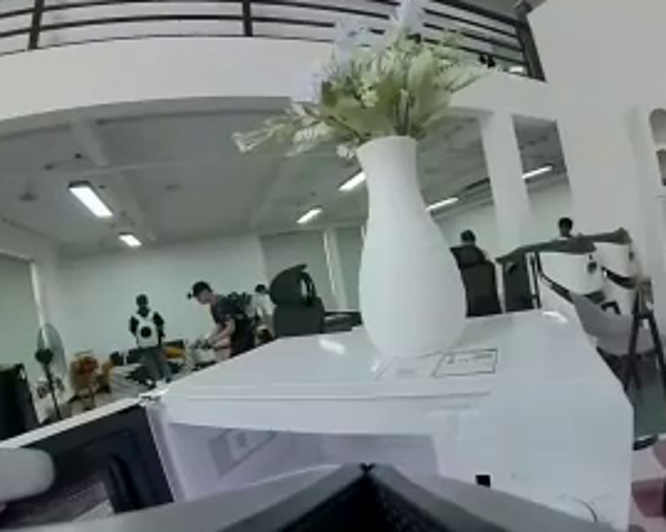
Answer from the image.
Q: Judging from the image, how far is the microwave located at [404, 389] from pixel [209, 40], in m?
A: approx. 2.769 m
Q: From where this photo was taken, how far away is the microwave located at [404, 389], in m?
A: approx. 0.245 m
Q: What's the distance to pixel [543, 520] from the camera position, in m?
A: approx. 0.064 m
Q: Estimate how far pixel [132, 451] lies from pixel [642, 275] in the physical scene. (in m)
A: approx. 3.116 m
Q: Need the closer of pixel [642, 275] and pixel [196, 483] to the camera.
A: pixel [196, 483]
Q: So how far away from us is pixel [132, 451] in this picture, in m?
A: approx. 0.327 m
Q: Would you say pixel [147, 110] sits under 3 m away from the camera? Return a boolean.
A: true
